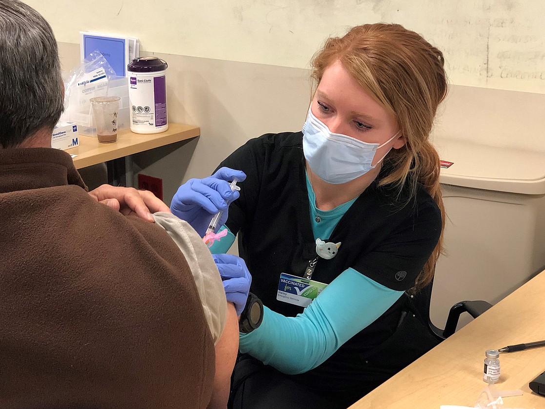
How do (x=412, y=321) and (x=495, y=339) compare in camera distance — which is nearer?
(x=495, y=339)

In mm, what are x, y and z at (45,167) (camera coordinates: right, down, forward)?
(-250, -40, 659)

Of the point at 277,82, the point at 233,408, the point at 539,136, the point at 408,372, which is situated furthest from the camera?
the point at 277,82

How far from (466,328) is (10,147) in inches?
36.6

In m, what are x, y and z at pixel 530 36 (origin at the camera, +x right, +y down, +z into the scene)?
(0.76, -0.50, 1.75)

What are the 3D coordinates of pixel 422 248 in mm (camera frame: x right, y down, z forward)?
(335, 98, 1326)

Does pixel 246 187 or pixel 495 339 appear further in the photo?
pixel 246 187

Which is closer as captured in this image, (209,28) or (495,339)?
(495,339)

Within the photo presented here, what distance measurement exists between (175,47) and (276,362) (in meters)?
1.65

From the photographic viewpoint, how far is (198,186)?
119cm

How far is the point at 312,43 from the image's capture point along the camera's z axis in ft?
7.11

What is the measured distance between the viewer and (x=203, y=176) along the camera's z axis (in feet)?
8.54

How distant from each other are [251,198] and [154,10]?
1384mm

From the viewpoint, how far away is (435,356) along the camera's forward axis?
3.64ft

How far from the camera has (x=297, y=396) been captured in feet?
4.35

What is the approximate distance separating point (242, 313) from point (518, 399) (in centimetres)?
48

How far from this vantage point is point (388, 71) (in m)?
1.23

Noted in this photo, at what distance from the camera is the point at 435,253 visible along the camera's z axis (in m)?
1.45

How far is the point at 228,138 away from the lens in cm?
247

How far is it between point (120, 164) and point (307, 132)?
1614 millimetres

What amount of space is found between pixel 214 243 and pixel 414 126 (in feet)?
1.72

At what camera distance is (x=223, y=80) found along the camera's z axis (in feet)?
7.93

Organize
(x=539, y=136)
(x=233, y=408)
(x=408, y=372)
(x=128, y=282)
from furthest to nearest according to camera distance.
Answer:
(x=539, y=136), (x=233, y=408), (x=408, y=372), (x=128, y=282)
